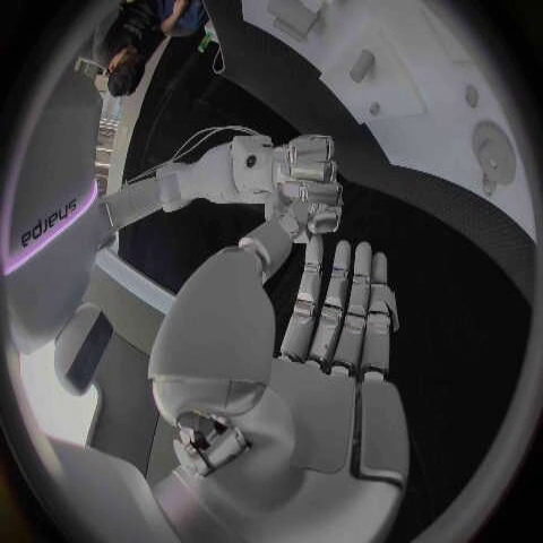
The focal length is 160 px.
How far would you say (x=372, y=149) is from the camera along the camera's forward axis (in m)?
0.320
